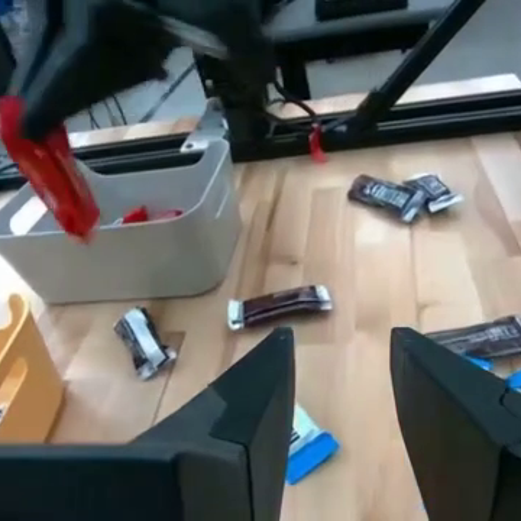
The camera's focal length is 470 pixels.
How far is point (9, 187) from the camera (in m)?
0.63
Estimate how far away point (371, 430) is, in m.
0.27
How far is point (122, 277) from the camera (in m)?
0.38
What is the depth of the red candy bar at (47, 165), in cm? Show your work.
Actual size ≈ 2.7 cm
Endpoints: (28, 179), (71, 150)
Size in pixels = √((71 − 28)² + (179 − 150)²) = 52 px
Distance from the camera = focal length × actual size / size in pixels = 470 × 2.7 / 52 = 24.4 cm
